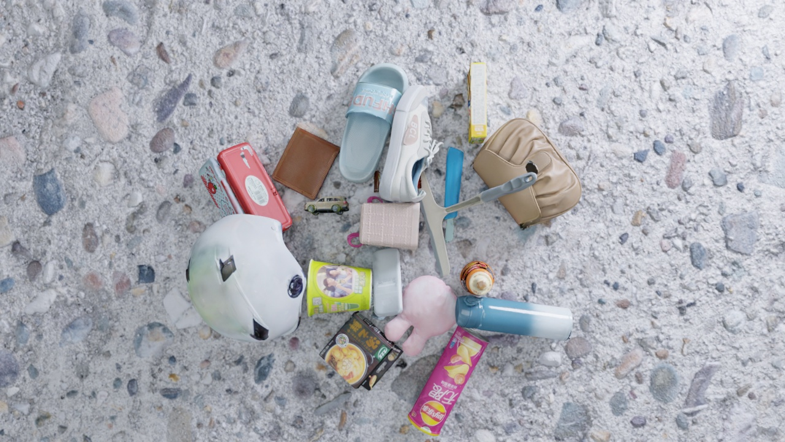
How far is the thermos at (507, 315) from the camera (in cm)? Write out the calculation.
Edge pixels: (455, 310), (572, 325)
True size parallel to the image plane ~ 22.4 cm
Size in pixels = sqrt((572 - 455)**2 + (325 - 310)**2) = 118 px
Focal length ~ 560 px
Depth = focal length * true size / size in pixels = 560 * 22.4 / 118 = 106.3 cm
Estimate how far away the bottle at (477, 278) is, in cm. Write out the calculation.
Edge pixels: (477, 260), (477, 296)
True size parallel to the image plane ~ 6.6 cm
Size in pixels = 296 - 260 = 36 px
Depth = focal length * true size / size in pixels = 560 * 6.6 / 36 = 102.7 cm
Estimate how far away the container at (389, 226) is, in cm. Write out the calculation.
Edge pixels: (359, 225), (419, 225)
True size parallel to the image plane ~ 11.5 cm
Size in pixels = 419 - 359 = 60 px
Depth = focal length * true size / size in pixels = 560 * 11.5 / 60 = 107.3 cm
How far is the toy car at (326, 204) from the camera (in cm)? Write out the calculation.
Edge pixels: (304, 206), (348, 205)
True size parallel to the image plane ~ 9.0 cm
Size in pixels = sqrt((348 - 304)**2 + (206 - 205)**2) = 44 px
Depth = focal length * true size / size in pixels = 560 * 9.0 / 44 = 114.5 cm
